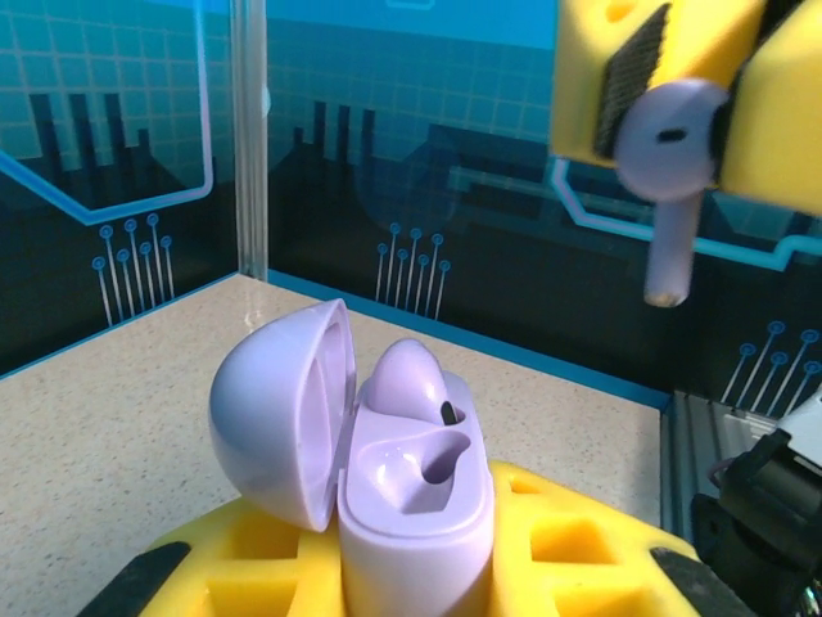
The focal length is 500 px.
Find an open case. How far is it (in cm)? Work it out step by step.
Position in the image: (414, 476)
Endpoints: (253, 333), (486, 579)
Size in the image = sqrt((486 - 253)**2 + (579 - 333)**2) = 339 px
Physical size ~ 4.2 cm
Distance = focal length * physical size / size in the image = 500 * 4.2 / 339 = 6.2 cm
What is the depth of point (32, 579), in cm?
36.8
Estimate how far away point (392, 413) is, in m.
0.078
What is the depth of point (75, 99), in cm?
57.9
